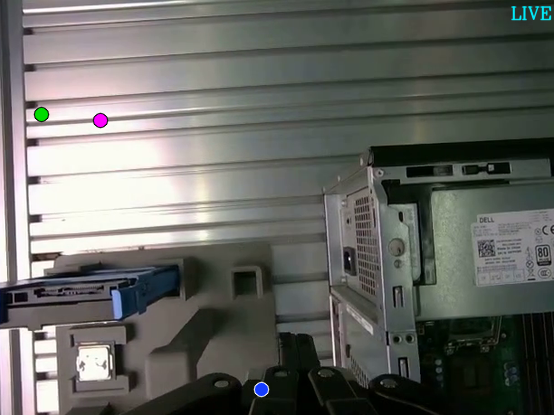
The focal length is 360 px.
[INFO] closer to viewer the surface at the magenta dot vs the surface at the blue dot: the surface at the blue dot
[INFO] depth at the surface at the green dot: 37 cm
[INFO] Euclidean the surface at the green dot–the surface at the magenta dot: 6 cm
